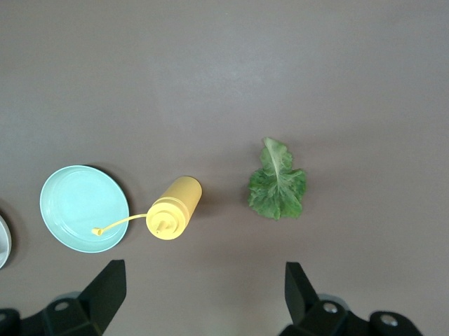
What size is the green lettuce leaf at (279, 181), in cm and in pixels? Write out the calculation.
Real size ≈ 13.9 cm
Edges: (268, 217), (290, 152)
Size in the image = sqrt((290 - 268)^2 + (217 - 152)^2) = 69 px
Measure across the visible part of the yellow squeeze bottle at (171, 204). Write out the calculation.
Real size ≈ 5.8 cm
Edges: (160, 197), (190, 217)
Size in the image = sqrt((190 - 160)^2 + (217 - 197)^2) = 36 px
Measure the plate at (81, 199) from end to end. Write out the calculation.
Real size ≈ 19.6 cm
Edges: (41, 208), (128, 208)
Size in the image = 128 - 41 = 87 px
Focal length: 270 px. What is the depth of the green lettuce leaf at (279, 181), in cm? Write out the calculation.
Distance = focal length * real size / size in the image = 270 * 13.9 / 69 = 54.4 cm
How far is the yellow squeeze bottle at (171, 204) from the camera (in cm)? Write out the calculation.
Distance = focal length * real size / size in the image = 270 * 5.8 / 36 = 43.5 cm
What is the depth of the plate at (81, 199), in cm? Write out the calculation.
Distance = focal length * real size / size in the image = 270 * 19.6 / 87 = 60.8 cm
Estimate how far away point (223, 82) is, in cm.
51.6
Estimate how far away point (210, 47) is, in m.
0.50
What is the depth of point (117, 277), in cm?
13.9
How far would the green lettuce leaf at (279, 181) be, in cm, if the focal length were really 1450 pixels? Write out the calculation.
Distance = focal length * real size / size in the image = 1450 * 13.9 / 69 = 292.1 cm
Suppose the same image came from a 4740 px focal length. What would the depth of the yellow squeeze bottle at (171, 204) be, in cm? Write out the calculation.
Distance = focal length * real size / size in the image = 4740 * 5.8 / 36 = 763.7 cm
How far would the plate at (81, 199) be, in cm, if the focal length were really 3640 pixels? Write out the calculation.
Distance = focal length * real size / size in the image = 3640 * 19.6 / 87 = 820.0 cm
